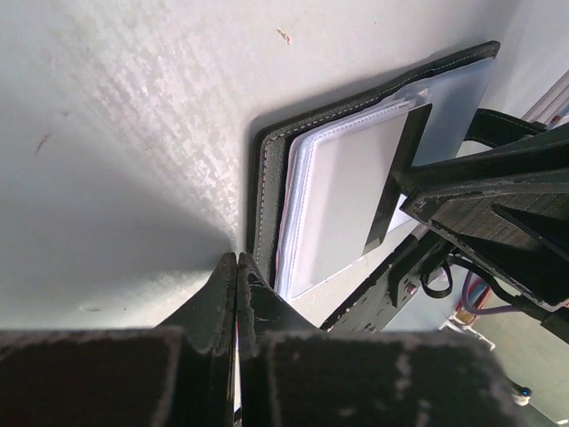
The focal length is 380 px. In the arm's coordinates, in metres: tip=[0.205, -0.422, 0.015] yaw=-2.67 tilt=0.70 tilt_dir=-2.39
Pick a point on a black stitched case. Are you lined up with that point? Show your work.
Black stitched case: at (274, 138)
Going straight down, the gripper lands at: (231, 255)
Offset right in the picture ≈ 0.015 m
Offset up in the picture ≈ 0.049 m
Picture right, in the arm's axes = (cos(yaw), sin(yaw)) = (cos(-2.67), sin(-2.67)) = (-0.891, -0.454)
Picture up, in the arm's axes = (-sin(yaw), cos(yaw)) = (0.454, -0.891)
Move = offset right · picture right + offset up · picture up = 0.015 · (-0.891, -0.454) + 0.049 · (0.454, -0.891) = (0.009, -0.050) m
Target = tip + move = (0.205, -0.422) + (0.009, -0.050) = (0.214, -0.472) m
Length of the move = √(0.009² + (-0.050)²) = 0.051 m
Lined up (within 0.02 m)? 0.051 ≥ 0.02, so no
